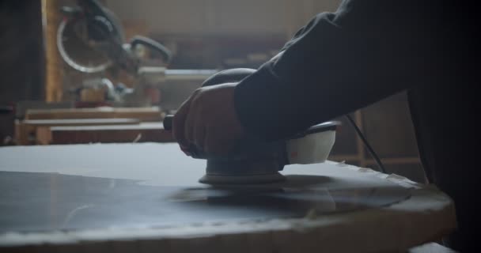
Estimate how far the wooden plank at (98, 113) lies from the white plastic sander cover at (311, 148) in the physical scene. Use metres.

2.06

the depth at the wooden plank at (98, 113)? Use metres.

3.26

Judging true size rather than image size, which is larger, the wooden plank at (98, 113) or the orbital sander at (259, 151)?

wooden plank

